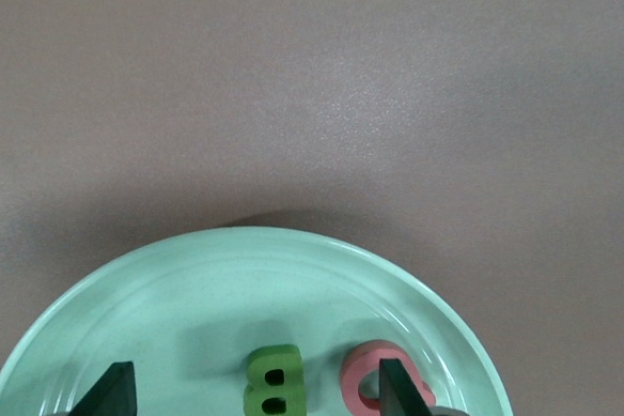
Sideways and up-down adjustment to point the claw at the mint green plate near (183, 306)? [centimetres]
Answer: left: 2.9 centimetres, up: 2.4 centimetres
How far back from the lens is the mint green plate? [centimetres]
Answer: about 16.4 centimetres
